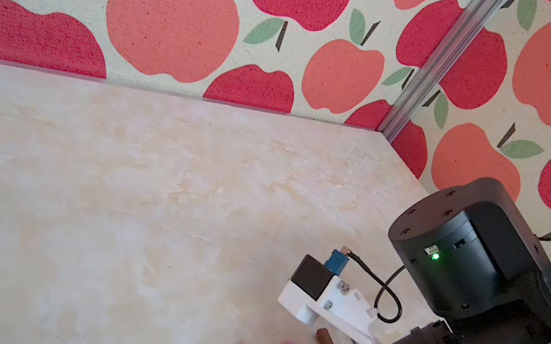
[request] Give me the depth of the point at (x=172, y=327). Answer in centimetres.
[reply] 33cm
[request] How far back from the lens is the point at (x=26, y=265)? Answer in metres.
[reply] 0.31m
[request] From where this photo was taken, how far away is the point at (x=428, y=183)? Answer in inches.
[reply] 35in
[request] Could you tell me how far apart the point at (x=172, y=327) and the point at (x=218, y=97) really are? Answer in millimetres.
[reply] 429mm
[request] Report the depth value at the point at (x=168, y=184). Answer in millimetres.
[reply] 459mm
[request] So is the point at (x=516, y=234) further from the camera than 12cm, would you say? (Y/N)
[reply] Y
